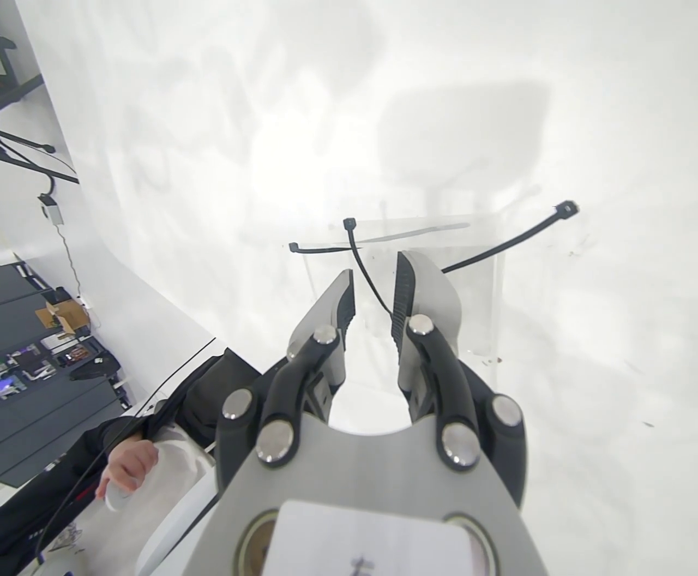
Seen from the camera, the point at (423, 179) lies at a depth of 0.125 m.
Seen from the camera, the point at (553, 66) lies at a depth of 0.090 m.
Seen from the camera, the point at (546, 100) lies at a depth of 0.094 m.
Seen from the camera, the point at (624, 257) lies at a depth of 0.103 m.
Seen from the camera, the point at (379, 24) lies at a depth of 0.107 m.
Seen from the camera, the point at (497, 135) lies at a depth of 0.105 m.
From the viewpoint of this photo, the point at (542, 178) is 0.104 m away.
